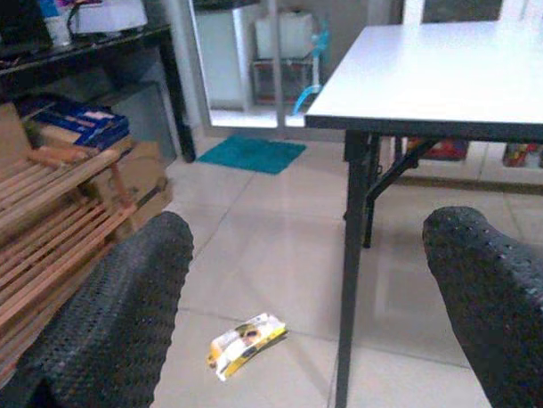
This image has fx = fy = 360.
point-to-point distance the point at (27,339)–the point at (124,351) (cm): 114.2
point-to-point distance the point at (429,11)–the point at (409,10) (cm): 8.1
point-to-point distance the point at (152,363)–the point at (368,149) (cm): 47.6
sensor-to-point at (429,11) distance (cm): 127.3
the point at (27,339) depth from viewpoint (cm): 96.7
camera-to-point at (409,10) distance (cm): 125.8
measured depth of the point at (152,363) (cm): 7.5
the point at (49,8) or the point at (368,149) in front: point at (368,149)
